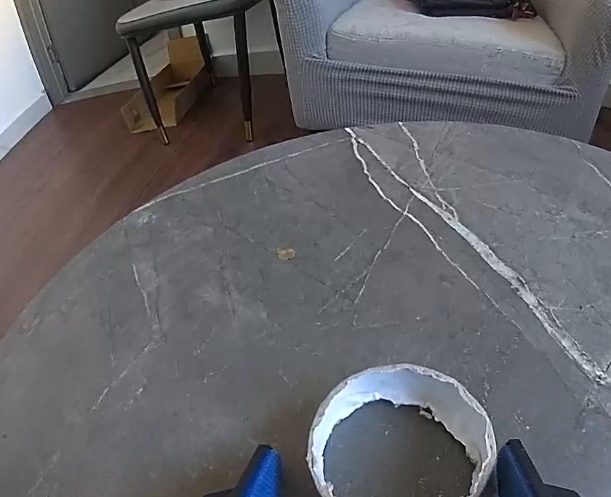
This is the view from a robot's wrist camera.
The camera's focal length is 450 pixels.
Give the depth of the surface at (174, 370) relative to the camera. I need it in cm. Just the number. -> 15.1
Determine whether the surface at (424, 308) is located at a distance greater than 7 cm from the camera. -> Yep.
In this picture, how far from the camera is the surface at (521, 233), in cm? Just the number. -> 17.2
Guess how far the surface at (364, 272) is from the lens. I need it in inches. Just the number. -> 6.6
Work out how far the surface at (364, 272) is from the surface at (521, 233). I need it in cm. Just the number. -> 7.0
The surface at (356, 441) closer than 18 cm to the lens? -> Yep.
